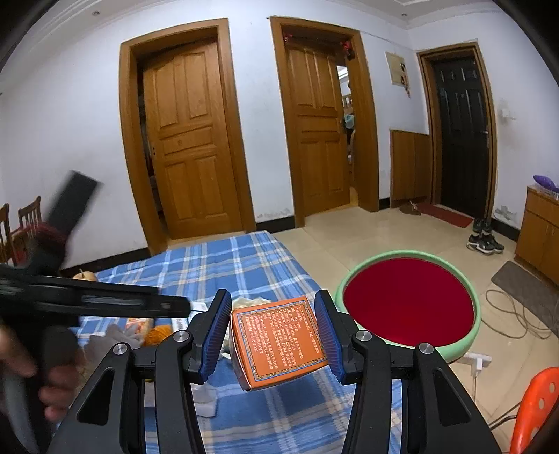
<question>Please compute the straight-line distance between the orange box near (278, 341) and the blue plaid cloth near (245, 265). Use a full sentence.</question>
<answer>distance from the orange box near (278, 341) to the blue plaid cloth near (245, 265) is roughly 28 centimetres</answer>
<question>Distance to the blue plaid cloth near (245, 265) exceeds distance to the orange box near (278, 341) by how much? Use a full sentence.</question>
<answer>The additional distance from the camera to the blue plaid cloth near (245, 265), beyond the orange box near (278, 341), is 28 centimetres.</answer>
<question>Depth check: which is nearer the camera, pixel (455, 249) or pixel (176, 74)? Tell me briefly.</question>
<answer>Depth-wise, of pixel (455, 249) and pixel (176, 74), the nearer is pixel (455, 249).</answer>
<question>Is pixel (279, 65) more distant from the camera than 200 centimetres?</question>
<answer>no</answer>
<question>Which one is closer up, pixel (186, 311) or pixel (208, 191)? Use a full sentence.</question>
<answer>Looking at pixel (186, 311) and pixel (208, 191), what sits nearer the lens is pixel (186, 311).</answer>
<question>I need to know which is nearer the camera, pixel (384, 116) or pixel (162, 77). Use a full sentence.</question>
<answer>Of pixel (162, 77) and pixel (384, 116), the one nearer the lens is pixel (162, 77).</answer>
